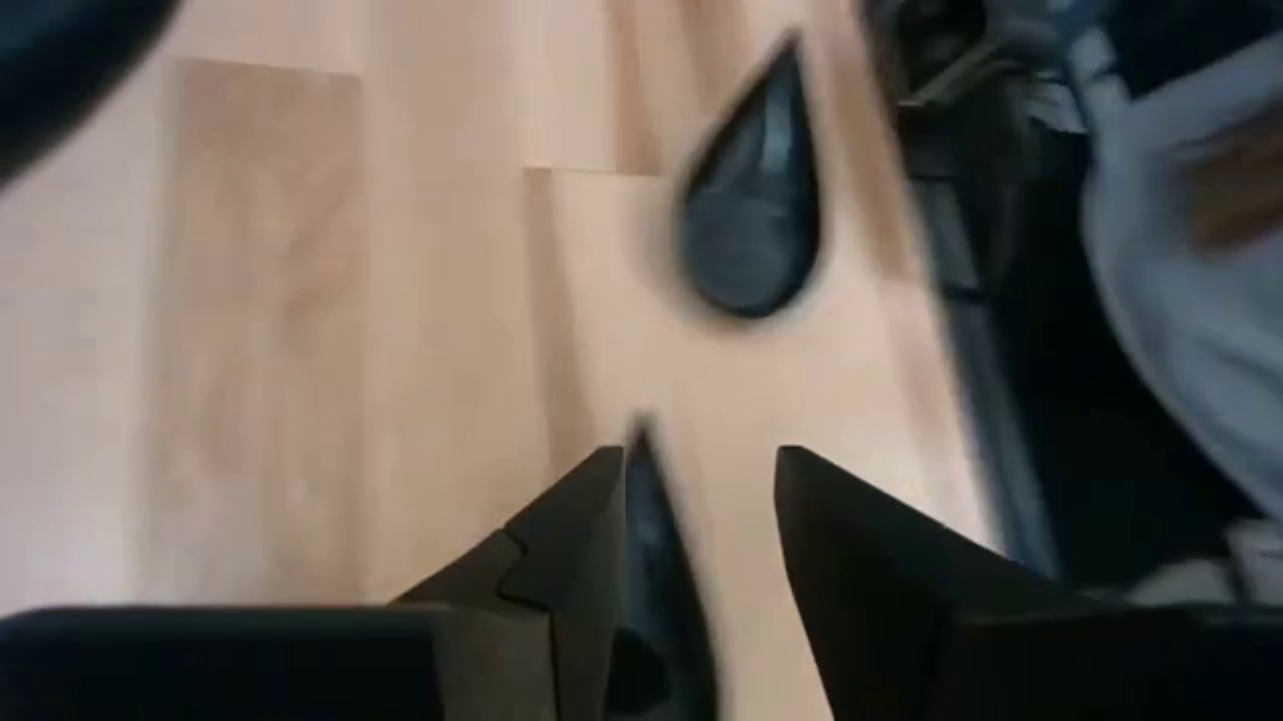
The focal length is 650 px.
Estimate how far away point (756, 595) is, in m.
0.180
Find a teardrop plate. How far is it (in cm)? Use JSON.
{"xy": [746, 191], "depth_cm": 20.2}
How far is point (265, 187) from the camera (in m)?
0.166
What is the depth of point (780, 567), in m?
0.185
